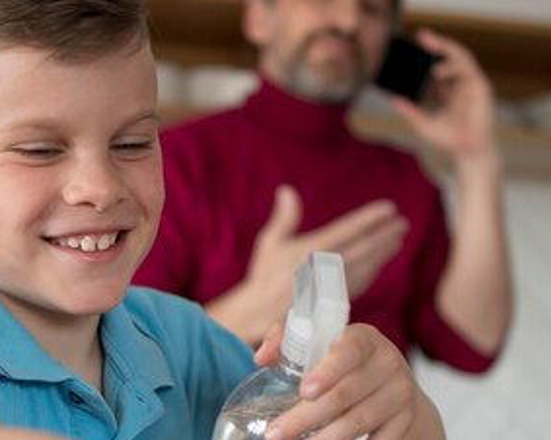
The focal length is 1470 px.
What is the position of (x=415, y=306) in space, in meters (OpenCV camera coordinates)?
(0.21, 0.13, 2.25)

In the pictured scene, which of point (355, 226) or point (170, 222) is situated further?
point (170, 222)

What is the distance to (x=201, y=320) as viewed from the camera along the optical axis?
4.04 ft

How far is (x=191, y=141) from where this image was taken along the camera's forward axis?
7.08 ft

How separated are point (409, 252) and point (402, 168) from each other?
17 centimetres

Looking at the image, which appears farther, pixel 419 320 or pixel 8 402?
pixel 419 320

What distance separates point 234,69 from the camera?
3.01 meters

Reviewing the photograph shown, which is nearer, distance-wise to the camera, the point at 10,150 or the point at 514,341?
the point at 10,150

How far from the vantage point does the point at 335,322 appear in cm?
72

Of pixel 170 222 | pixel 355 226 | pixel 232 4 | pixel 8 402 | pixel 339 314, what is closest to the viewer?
pixel 339 314

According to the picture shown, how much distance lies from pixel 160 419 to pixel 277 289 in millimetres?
631

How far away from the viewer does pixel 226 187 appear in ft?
6.96

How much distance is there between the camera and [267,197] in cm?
213

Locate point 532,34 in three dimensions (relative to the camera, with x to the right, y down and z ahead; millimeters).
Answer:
(516, -372, 2988)

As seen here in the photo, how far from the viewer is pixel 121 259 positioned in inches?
39.4

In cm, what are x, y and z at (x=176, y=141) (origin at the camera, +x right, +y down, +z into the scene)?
(-15, -12, 216)

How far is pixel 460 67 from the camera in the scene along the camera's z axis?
2359 mm

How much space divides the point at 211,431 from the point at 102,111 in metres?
0.34

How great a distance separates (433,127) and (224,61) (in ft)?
2.57

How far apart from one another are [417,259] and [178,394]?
118cm

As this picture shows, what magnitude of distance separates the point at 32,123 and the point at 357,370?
275 millimetres

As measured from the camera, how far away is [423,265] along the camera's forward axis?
2269 millimetres

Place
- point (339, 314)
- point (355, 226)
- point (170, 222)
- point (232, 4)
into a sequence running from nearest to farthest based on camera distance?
point (339, 314) → point (355, 226) → point (170, 222) → point (232, 4)
